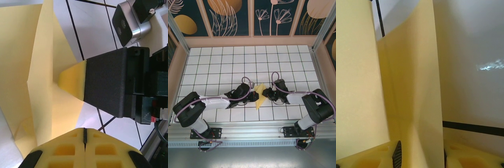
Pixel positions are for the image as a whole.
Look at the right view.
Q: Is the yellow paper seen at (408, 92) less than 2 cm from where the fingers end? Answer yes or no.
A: No.
